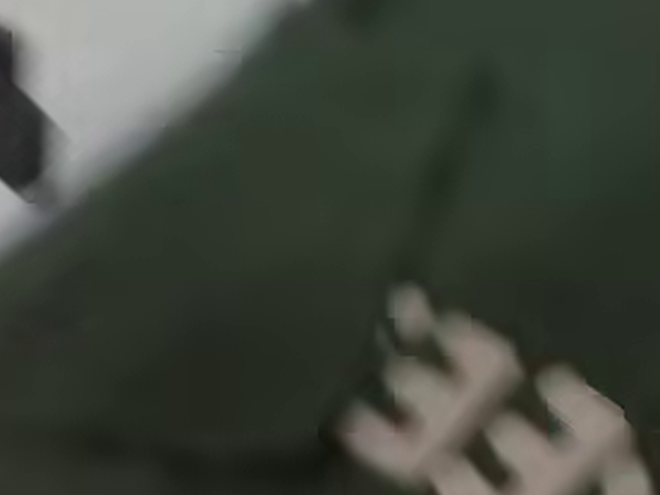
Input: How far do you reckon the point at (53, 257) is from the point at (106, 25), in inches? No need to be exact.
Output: About 6 in, straight-line.
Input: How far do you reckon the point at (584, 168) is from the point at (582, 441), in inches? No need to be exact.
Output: About 5 in, straight-line.
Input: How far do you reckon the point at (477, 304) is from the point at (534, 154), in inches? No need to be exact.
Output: About 3 in, straight-line.
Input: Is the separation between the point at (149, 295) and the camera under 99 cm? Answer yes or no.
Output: Yes
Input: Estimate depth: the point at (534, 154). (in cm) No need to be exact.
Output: Its depth is about 51 cm.
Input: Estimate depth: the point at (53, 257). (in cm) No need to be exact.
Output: It's 54 cm away.
